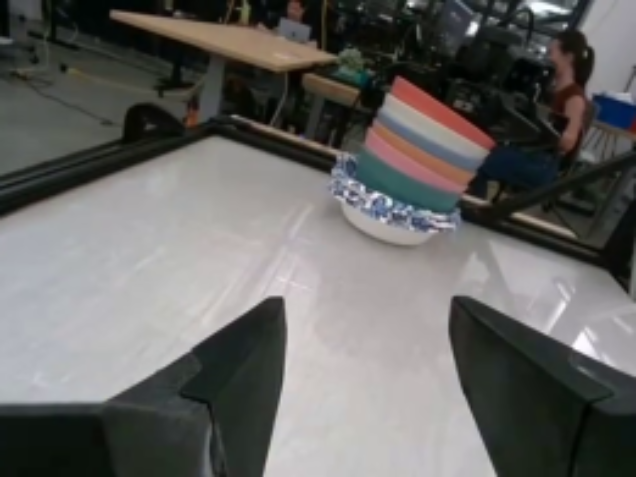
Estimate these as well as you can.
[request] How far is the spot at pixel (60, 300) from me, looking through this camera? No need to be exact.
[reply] 30 cm
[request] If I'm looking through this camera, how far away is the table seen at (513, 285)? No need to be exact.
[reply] 56 cm
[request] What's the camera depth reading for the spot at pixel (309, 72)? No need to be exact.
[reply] 225 cm
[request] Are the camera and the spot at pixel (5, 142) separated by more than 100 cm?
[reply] Yes
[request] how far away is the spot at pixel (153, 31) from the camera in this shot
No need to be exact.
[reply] 172 cm
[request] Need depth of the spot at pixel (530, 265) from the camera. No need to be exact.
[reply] 65 cm
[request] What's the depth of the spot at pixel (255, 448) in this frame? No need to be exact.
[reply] 8 cm
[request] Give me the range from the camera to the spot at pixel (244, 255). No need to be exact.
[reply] 44 cm
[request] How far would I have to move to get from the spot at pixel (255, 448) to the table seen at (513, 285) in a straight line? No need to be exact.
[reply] 55 cm
